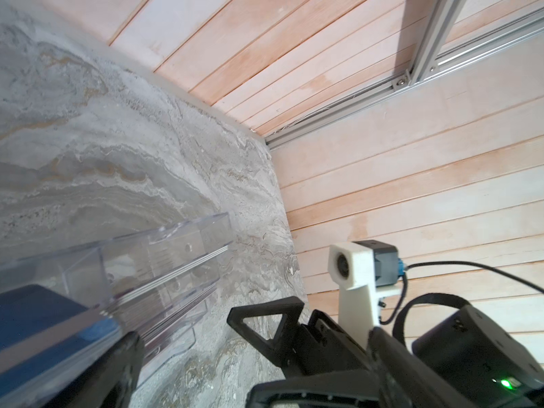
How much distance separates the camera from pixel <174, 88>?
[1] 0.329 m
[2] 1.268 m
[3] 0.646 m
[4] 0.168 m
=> 1
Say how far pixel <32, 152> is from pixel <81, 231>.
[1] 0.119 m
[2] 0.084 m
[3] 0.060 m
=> 3
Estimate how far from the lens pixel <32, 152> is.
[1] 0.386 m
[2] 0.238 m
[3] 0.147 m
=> 3
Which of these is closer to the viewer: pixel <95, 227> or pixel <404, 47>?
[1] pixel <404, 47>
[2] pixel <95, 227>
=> 2
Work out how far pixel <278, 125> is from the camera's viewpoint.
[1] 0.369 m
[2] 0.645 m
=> 2
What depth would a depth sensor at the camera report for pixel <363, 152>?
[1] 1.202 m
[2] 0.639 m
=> 2
